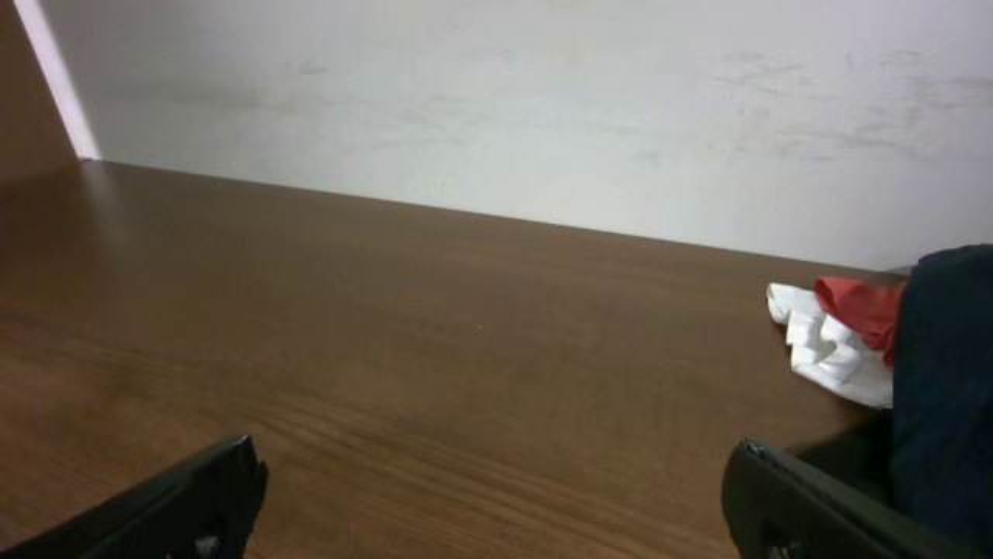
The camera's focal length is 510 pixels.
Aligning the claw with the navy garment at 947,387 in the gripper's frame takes 27.3 cm right and 11.4 cm down.
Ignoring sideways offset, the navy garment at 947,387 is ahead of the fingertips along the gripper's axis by 17.7 cm.
